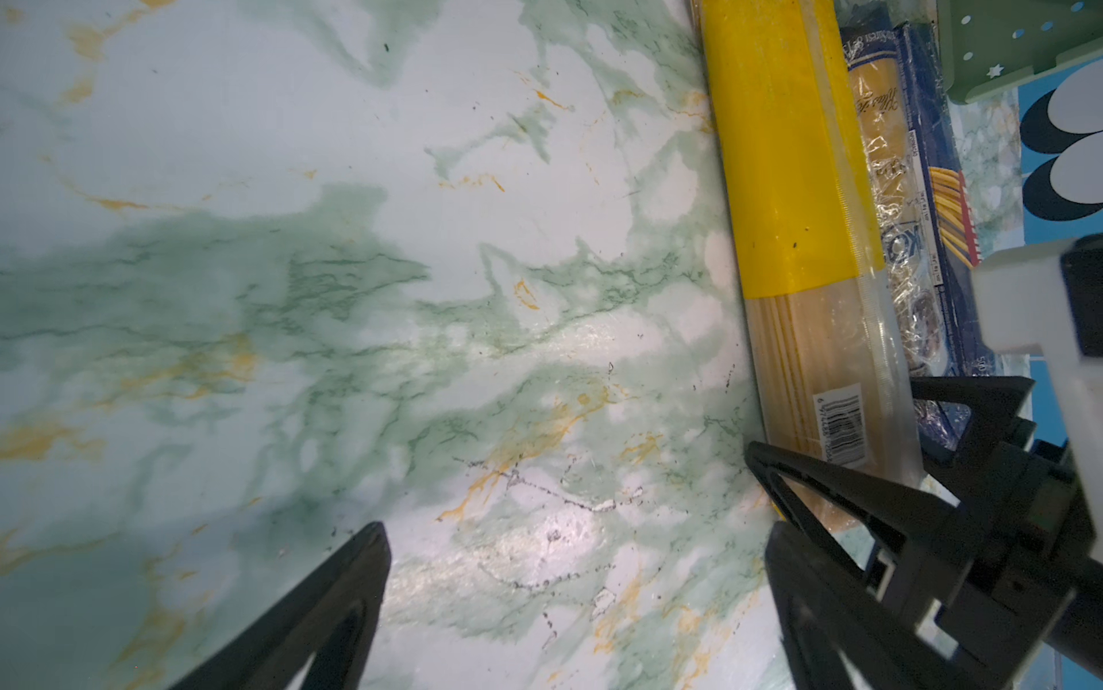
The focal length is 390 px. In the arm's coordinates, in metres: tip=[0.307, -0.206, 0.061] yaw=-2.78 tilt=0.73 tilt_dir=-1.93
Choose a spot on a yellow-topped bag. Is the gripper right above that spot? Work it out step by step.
Yellow-topped bag: at (789, 179)
Where the gripper would land: (499, 482)
Gap right in the image ≈ 0.124 m
Gap up in the image ≈ 0.115 m
Image right, in the arm's axes = (cos(yaw), sin(yaw)) = (cos(-2.78), sin(-2.78)) = (-0.935, -0.354)
Image up, in the arm's axes = (-sin(yaw), cos(yaw)) = (0.354, -0.935)
Move = gap right · image right + gap up · image up = 0.124 · (-0.935, -0.354) + 0.115 · (0.354, -0.935) = (-0.075, -0.151) m
Goal = tip + move = (0.307, -0.206) + (-0.075, -0.151) = (0.232, -0.357) m
Length of the move = √((-0.075)² + (-0.151)²) = 0.169 m
Lined up (within 0.02 m)? 0.169 ≥ 0.02, so no
